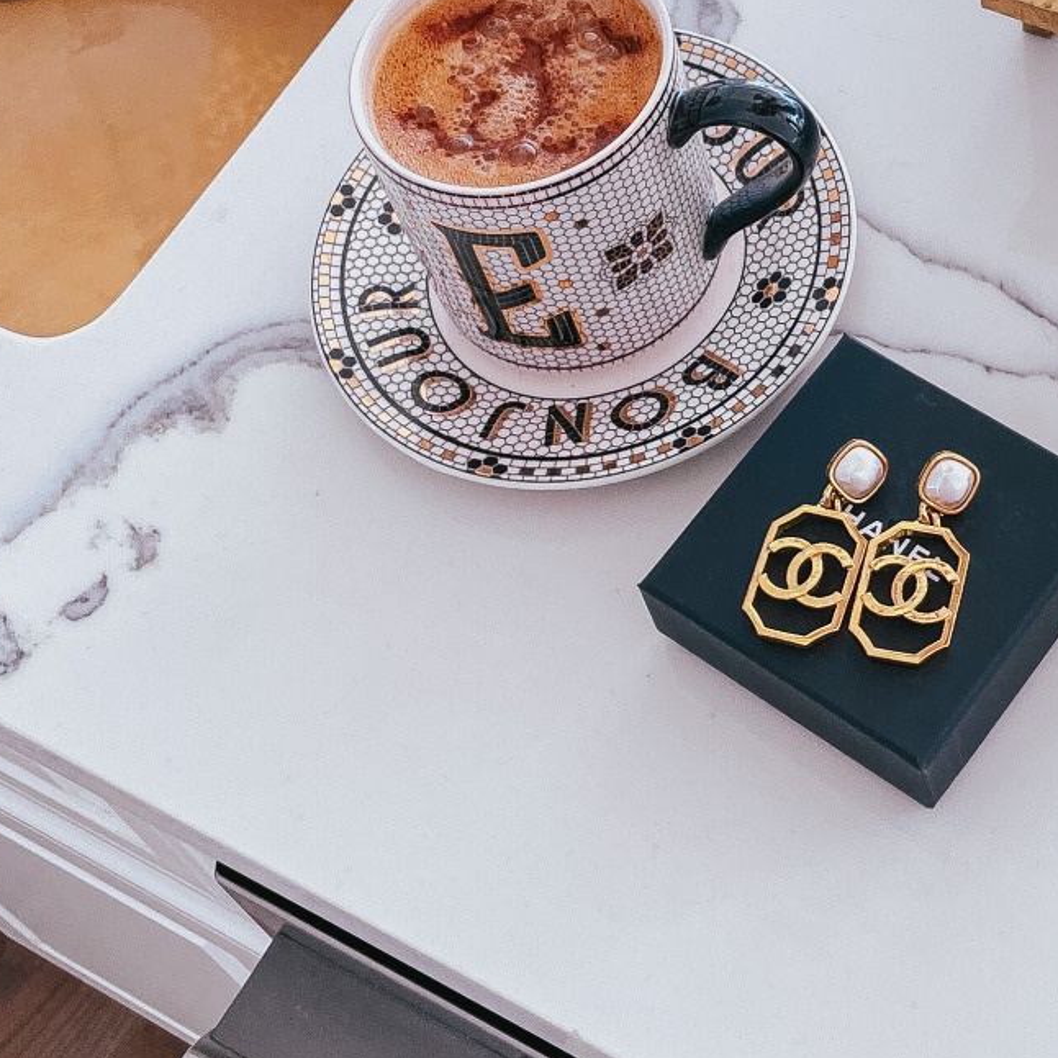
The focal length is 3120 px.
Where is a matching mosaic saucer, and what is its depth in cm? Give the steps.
Position in the image: (611, 395)
Endpoints: (336, 382), (847, 277)
Size in pixels = √((847 - 336)² + (382 - 277)²) = 522 px
Real size ≈ 15.1 cm
Depth = focal length · real size / size in pixels = 3120 · 15.1 / 522 = 90.3 cm
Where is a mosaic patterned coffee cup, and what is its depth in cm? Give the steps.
Position in the image: (595, 208)
Endpoints: (392, 205), (801, 182)
Size in pixels = √((801 - 392)² + (205 - 182)²) = 410 px
Real size ≈ 11.4 cm
Depth = focal length · real size / size in pixels = 3120 · 11.4 / 410 = 86.8 cm
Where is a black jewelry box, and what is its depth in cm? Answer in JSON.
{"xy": [1001, 582], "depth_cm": 83.2}
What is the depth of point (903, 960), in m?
0.812
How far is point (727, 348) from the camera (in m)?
0.906
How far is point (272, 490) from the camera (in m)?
0.905
